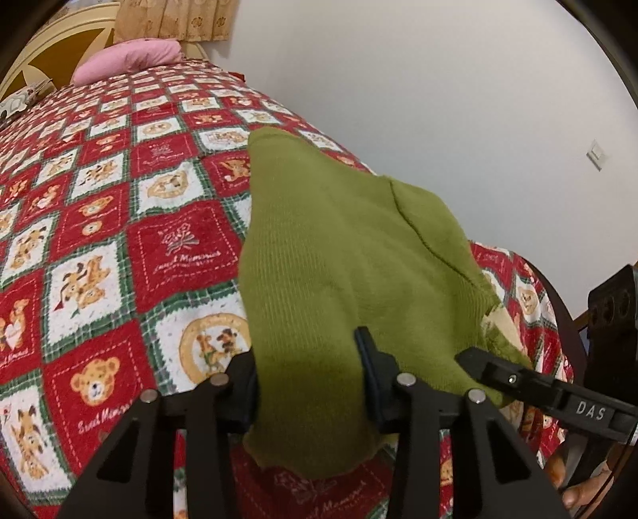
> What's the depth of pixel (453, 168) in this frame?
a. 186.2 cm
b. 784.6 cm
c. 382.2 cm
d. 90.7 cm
d. 90.7 cm
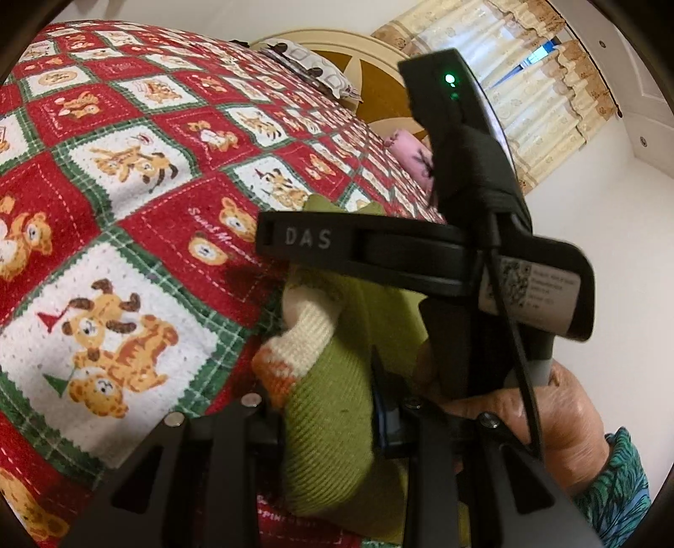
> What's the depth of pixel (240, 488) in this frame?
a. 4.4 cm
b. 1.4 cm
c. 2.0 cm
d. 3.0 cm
a. 4.4 cm
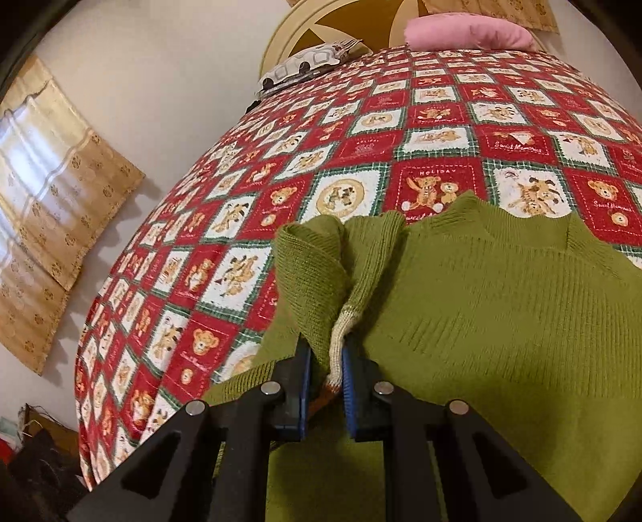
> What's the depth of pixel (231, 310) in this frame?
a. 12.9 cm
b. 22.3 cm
b. 22.3 cm
